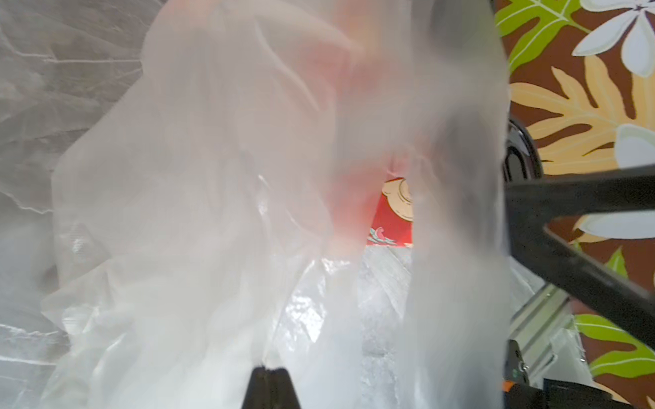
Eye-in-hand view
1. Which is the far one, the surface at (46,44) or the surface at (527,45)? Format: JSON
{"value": "surface at (527,45)"}
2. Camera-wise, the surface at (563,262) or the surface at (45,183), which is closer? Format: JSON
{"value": "surface at (563,262)"}
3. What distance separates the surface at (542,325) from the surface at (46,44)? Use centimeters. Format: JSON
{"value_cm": 73.1}
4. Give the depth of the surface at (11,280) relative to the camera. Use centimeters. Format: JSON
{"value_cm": 18.6}
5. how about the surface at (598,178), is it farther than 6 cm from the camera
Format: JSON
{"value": true}
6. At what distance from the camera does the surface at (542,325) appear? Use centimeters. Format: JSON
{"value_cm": 61.1}
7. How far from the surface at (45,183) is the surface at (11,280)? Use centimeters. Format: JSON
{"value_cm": 6.4}
